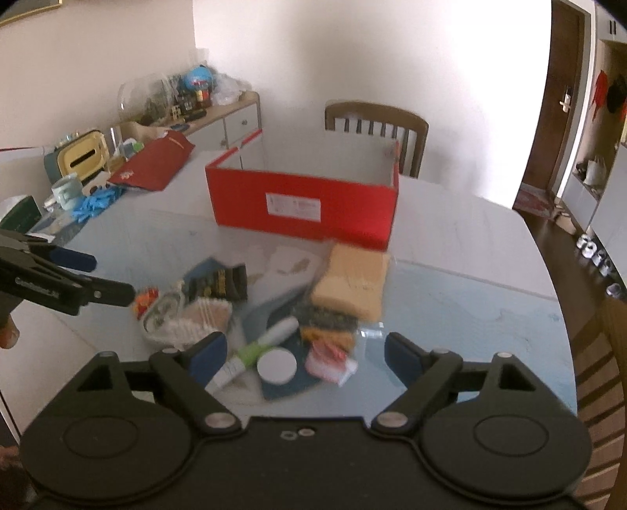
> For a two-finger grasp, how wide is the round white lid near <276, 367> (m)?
0.040 metres.
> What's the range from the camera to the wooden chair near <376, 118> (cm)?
108.9 centimetres.
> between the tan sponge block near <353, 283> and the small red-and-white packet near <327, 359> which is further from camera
The tan sponge block.
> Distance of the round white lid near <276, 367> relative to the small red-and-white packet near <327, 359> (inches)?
2.0 inches.
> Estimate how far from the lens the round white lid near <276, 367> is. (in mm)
272 millimetres.
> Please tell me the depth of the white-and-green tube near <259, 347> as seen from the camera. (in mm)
282 millimetres.
